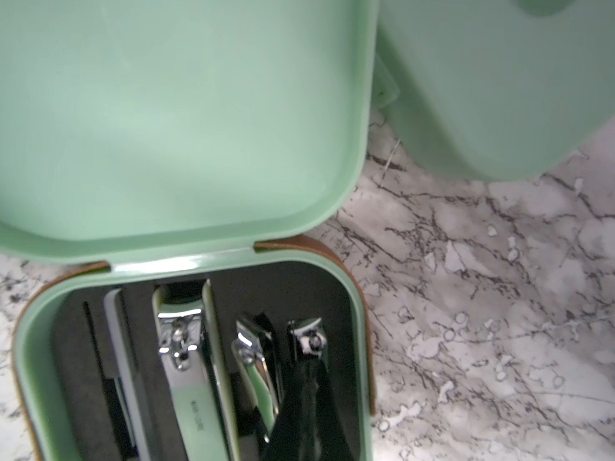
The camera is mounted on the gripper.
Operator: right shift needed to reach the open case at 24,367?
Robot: Nope
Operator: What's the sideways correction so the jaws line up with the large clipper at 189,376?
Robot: Left: 4.1 cm
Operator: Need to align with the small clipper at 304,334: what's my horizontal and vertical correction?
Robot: Left: 0.3 cm and up: 1.4 cm
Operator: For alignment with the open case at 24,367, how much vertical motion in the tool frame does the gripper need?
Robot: Up: 1.5 cm
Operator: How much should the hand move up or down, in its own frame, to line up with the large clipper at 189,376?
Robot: Up: 0.3 cm
